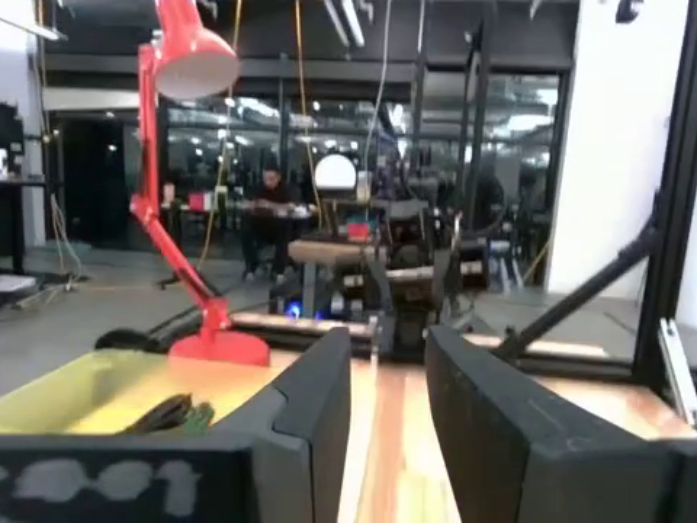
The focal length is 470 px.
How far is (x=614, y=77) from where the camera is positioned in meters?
3.920

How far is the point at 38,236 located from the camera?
16.282 ft

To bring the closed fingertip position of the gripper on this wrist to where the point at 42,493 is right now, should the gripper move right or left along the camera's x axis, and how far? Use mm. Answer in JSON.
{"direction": "left", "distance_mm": 34}

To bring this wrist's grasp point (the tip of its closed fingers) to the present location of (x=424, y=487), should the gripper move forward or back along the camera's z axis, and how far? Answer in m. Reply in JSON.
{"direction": "forward", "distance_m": 0.334}

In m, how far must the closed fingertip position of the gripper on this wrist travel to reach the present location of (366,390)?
0.562

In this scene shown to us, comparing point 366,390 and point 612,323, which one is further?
point 612,323

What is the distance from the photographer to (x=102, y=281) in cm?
448.0

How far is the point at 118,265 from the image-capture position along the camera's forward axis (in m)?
4.922

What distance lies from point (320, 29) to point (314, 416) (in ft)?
15.841

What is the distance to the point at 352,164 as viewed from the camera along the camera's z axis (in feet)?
7.274

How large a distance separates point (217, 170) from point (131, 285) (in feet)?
4.515

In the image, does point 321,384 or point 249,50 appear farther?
point 249,50

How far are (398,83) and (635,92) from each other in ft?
6.523

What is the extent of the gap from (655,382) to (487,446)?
30.62 inches

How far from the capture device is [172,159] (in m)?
4.763

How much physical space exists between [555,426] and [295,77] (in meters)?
4.815

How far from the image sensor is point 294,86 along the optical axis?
451.6cm

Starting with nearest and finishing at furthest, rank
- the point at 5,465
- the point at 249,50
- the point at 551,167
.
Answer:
1. the point at 5,465
2. the point at 551,167
3. the point at 249,50

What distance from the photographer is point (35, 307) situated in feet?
11.915

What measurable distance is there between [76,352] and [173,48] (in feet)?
8.988

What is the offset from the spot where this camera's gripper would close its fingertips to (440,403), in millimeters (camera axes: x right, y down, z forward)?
(8, 8, -16)

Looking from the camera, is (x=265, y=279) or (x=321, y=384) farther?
(x=265, y=279)

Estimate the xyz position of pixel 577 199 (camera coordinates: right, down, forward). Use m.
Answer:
(2.001, -0.540, 4.091)

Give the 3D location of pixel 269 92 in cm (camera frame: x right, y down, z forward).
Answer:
(-76.4, -163.5, 455.4)

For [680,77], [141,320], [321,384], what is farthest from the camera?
[141,320]

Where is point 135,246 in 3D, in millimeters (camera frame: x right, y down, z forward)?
(-2339, -168, 5166)

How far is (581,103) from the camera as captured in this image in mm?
3992
